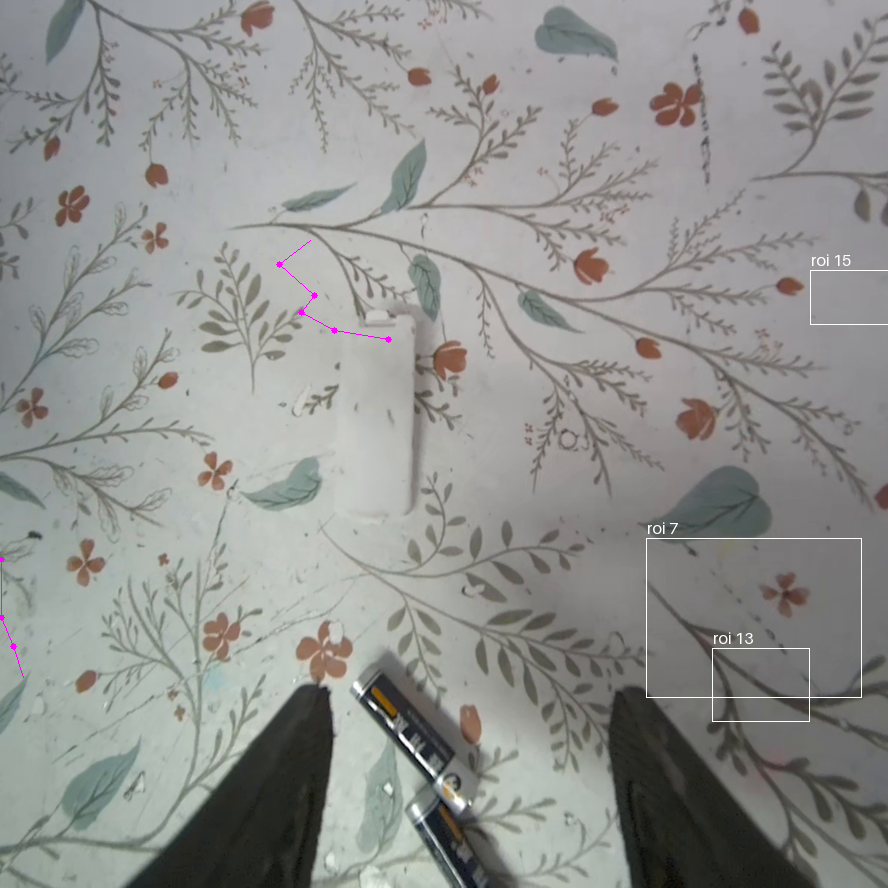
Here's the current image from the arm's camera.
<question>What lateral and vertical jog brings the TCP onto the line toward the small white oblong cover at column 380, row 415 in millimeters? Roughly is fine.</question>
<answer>left 26 mm; up 22 mm</answer>
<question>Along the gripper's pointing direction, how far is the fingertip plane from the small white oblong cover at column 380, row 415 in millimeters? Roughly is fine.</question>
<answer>79 mm</answer>
